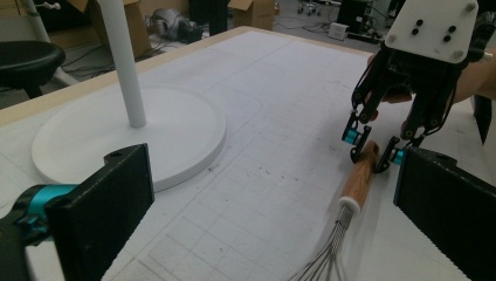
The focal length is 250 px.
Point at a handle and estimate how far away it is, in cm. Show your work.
Location: (356, 191)
Edges: (350, 173), (371, 181)
Span in the image = sqrt((371 - 350)^2 + (181 - 173)^2) = 22 px
Physical span ≈ 2.0 cm
Depth = focal length * physical span / span in the image = 250 * 2.0 / 22 = 22.7 cm
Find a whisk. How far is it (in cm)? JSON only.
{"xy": [323, 264], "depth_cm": 19.0}
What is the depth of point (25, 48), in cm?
103.7
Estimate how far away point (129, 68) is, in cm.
25.5
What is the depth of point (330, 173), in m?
0.270
